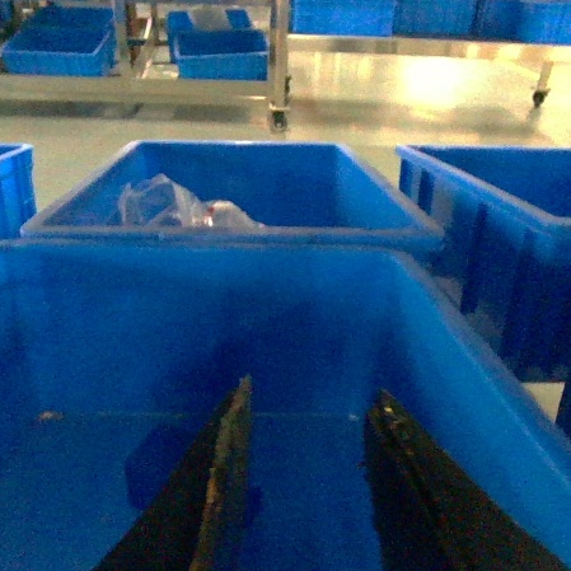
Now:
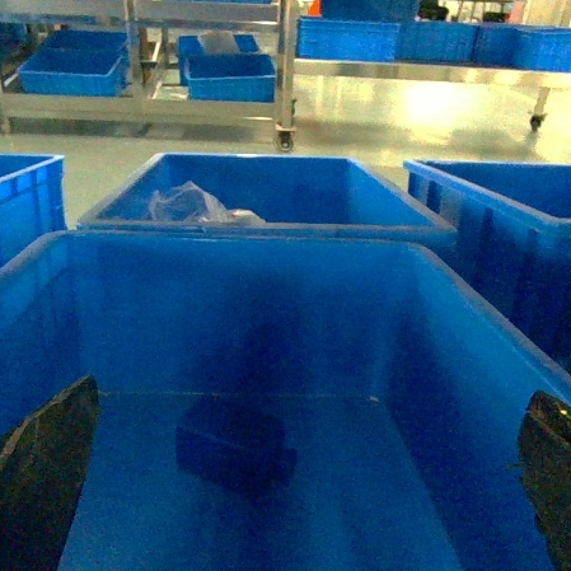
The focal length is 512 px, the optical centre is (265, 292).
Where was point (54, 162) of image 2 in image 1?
[21, 152]
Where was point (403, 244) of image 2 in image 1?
[384, 252]
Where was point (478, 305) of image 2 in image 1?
[461, 335]
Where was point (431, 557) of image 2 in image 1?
out of view
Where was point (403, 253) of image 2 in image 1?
[383, 263]
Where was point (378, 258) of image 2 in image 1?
[355, 268]
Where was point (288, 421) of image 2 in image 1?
[256, 447]
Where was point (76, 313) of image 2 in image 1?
[22, 331]
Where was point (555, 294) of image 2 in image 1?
[553, 301]
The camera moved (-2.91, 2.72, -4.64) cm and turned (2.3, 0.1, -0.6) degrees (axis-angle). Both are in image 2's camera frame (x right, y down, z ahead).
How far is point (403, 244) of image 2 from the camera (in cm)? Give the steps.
Match in image 1: (384, 252)
Lens distortion: small
Corrected for the turn = (384, 252) rotated by (-2.3, -0.1, 0.6) degrees = (383, 274)
Shift in y = 274 − 244 = 30 px
Pixels from centre = 274 − 292 = -18 px
Depth = (focal length × move down − pixels from centre × move ahead) ÷ shift = (512 × 2.72 − (-18) × (-4.64)) ÷ 30 = (1392.64 − 83.52) ÷ 30 = 1309.12 ÷ 30 = 43.6 cm
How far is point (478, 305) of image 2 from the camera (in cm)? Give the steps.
Match in image 1: (461, 335)
Lens distortion: small
Corrected for the turn = (461, 335) rotated by (-2.3, -0.1, 0.6) degrees = (460, 358)
Shift in y = 358 − 305 = 53 px
Pixels from centre = 358 − 292 = 66 px
Depth = (focal length × move down − pixels from centre × move ahead) ÷ shift = (512 × 2.72 − 66 × (-4.64)) ÷ 53 = (1392.64 − (-306.24)) ÷ 53 = 1698.88 ÷ 53 = 32.1 cm
